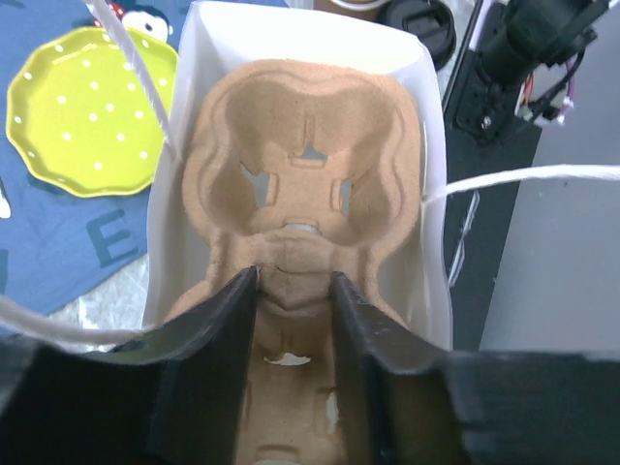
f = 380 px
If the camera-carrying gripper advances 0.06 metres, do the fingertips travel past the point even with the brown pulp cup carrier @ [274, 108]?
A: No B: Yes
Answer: A: No
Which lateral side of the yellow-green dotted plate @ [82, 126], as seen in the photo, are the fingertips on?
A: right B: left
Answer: A: right
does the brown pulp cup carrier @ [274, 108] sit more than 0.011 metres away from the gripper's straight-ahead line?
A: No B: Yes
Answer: B: Yes
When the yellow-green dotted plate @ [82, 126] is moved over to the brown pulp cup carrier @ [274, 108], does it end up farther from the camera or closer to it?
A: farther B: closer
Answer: B: closer
